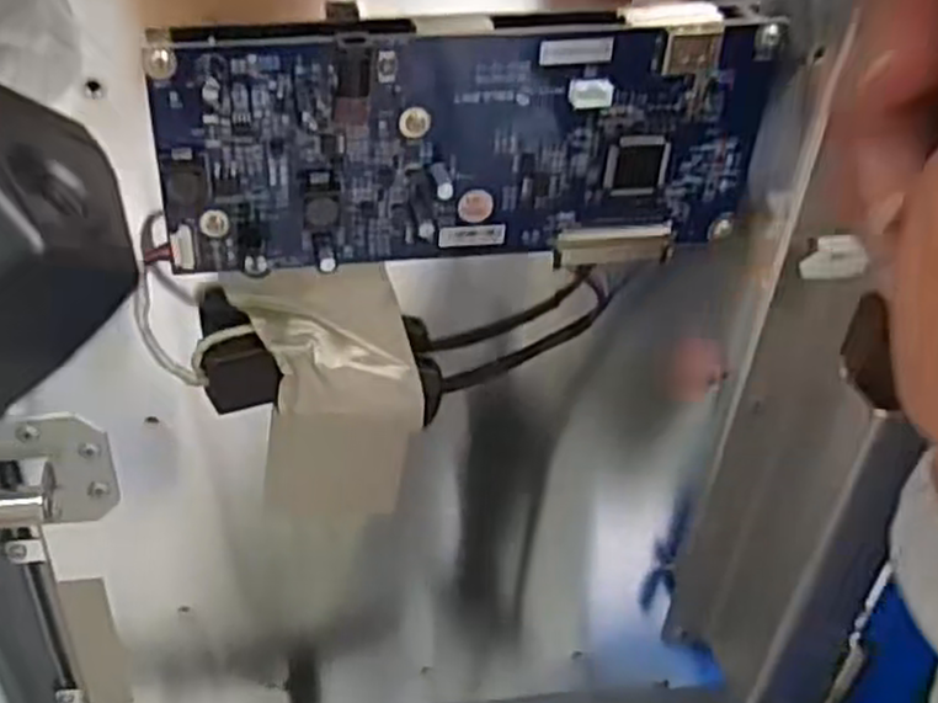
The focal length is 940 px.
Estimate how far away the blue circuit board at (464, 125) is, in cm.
26.5
